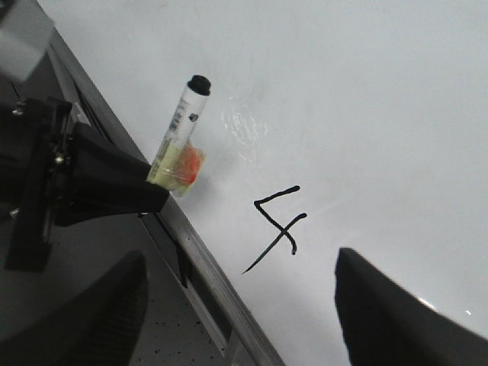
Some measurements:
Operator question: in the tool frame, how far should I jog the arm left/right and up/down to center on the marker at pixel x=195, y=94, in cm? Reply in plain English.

The alignment correction needed for the marker at pixel x=195, y=94 in the end effector's frame is 3.0 centimetres left and 3.6 centimetres up.

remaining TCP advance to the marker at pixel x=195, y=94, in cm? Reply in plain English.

The approach depth from the fingertips to the marker at pixel x=195, y=94 is about 13.5 centimetres.

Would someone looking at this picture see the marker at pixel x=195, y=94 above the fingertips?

Yes.

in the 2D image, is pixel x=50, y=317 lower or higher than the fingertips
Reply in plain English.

In the 2D image, pixel x=50, y=317 appears lower than the fingertips.

